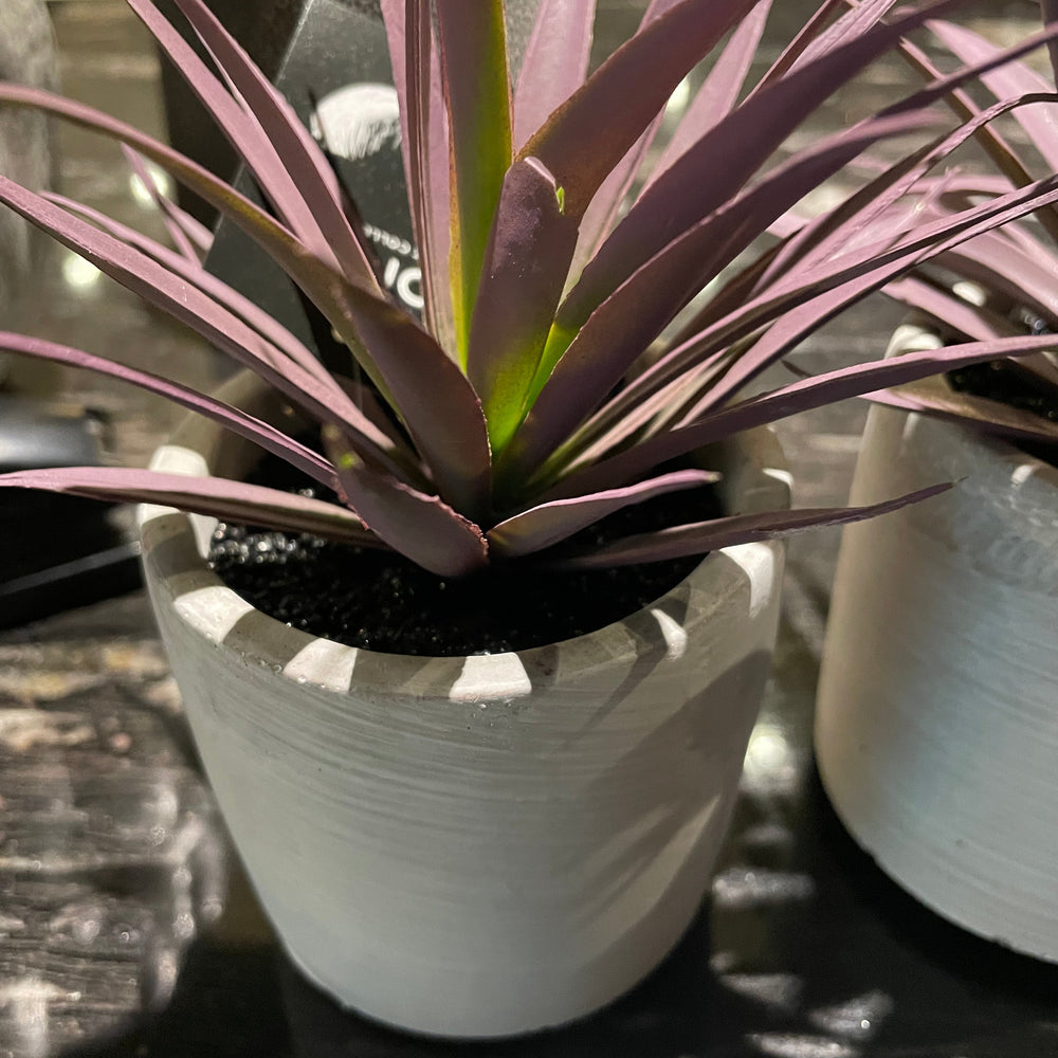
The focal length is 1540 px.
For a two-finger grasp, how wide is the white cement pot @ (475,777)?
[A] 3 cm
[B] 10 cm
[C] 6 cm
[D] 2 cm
[B]
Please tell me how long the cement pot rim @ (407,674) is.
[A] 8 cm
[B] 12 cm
[B]
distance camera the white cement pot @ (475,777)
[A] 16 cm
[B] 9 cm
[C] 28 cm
[C]
